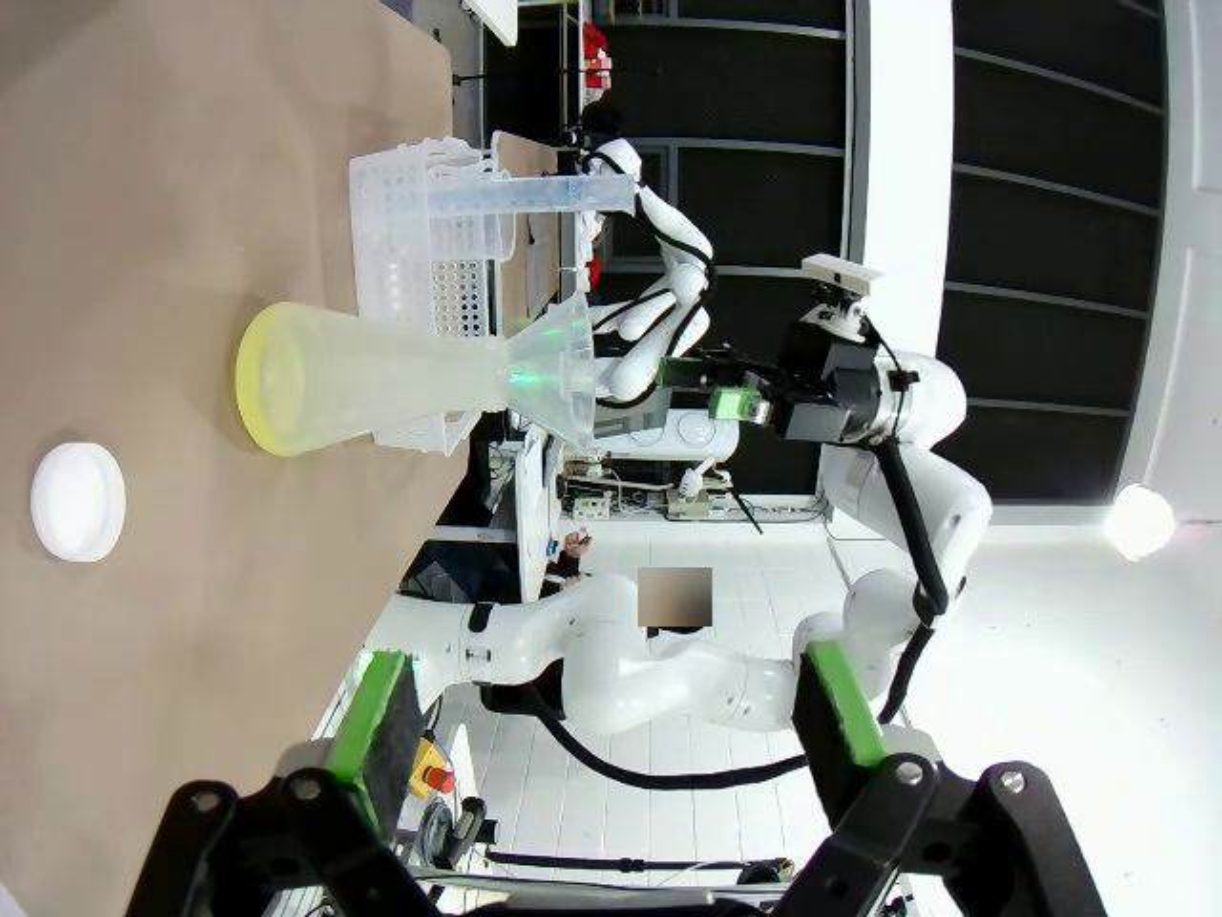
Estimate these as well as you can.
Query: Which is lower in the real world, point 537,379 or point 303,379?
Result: point 303,379
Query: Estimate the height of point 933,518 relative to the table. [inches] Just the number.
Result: 20.8
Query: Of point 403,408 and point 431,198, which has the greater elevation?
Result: point 403,408
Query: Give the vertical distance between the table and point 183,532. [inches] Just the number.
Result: 0.0
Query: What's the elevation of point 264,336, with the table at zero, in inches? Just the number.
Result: 0.7
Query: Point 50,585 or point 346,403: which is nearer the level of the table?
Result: point 50,585
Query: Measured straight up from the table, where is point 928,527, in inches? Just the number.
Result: 20.7
